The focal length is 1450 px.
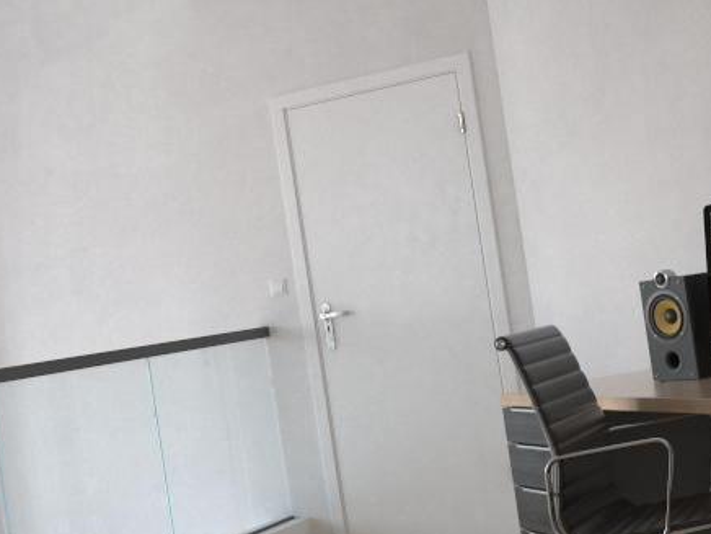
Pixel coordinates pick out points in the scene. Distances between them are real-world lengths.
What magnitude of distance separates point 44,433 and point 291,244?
1.85 meters

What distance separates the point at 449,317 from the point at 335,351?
574mm

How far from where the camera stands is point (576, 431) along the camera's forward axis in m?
4.08

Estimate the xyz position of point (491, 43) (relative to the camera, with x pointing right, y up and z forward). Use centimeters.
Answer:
(57, 94, 620)

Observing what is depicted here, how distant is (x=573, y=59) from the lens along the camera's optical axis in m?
5.59

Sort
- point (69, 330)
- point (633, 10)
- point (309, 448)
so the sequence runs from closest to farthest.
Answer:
point (633, 10), point (309, 448), point (69, 330)

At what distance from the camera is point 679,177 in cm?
503

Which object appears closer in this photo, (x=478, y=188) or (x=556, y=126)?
(x=556, y=126)

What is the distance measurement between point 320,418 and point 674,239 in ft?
6.89

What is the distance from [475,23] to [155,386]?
2.04 m

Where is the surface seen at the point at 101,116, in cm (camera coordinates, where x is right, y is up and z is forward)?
(-124, 74, 705)

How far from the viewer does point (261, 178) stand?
6.68 m

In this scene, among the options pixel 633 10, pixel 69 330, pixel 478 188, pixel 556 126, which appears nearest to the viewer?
pixel 633 10

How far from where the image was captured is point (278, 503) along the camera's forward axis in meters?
6.59

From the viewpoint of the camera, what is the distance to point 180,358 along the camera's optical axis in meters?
6.02

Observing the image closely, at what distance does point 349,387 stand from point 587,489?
99.4 inches

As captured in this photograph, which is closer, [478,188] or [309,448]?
[478,188]

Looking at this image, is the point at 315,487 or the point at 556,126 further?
the point at 315,487

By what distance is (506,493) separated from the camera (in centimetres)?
624

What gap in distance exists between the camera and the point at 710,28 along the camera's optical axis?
4762mm

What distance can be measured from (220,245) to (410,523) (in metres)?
1.56

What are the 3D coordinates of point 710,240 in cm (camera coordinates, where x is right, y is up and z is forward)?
(110, 8, 461)

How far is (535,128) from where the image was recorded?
594 cm
